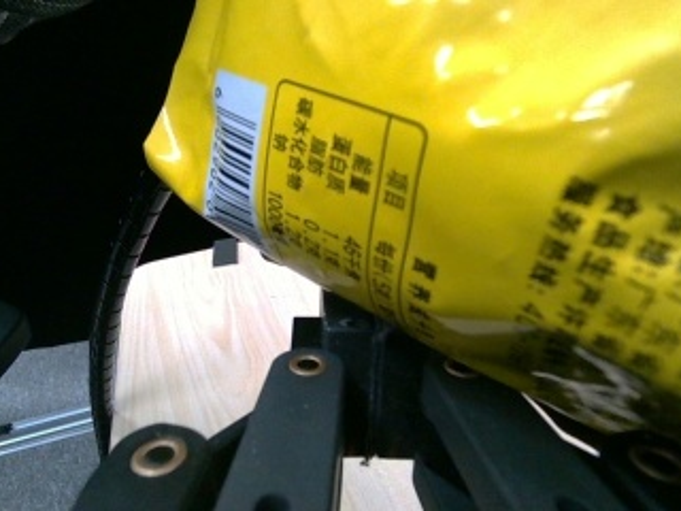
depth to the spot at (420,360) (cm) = 8.1
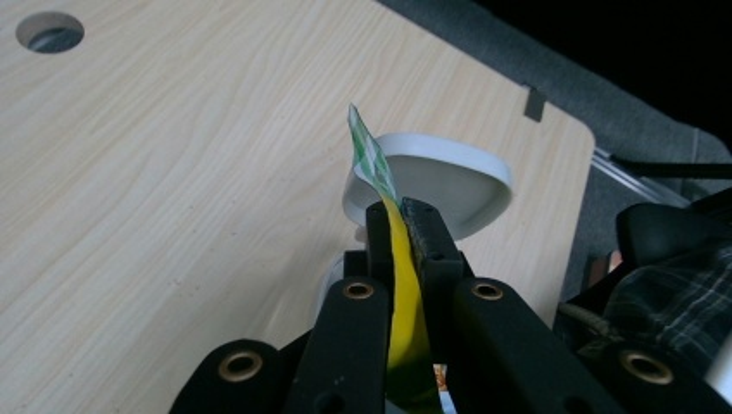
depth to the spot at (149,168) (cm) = 30.1
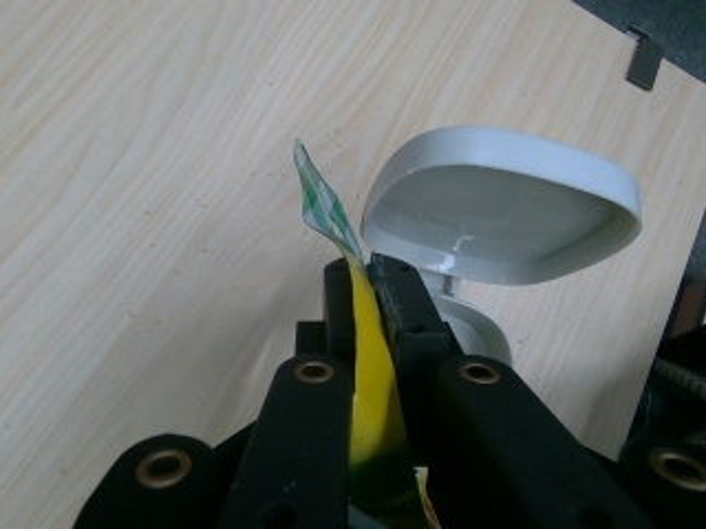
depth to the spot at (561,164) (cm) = 12.1
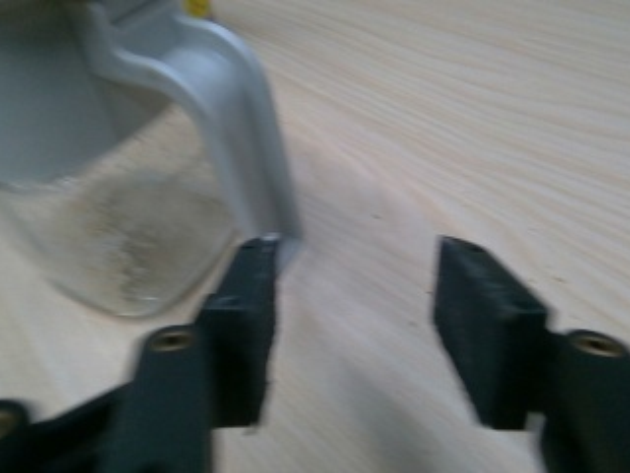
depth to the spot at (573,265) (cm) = 15.7
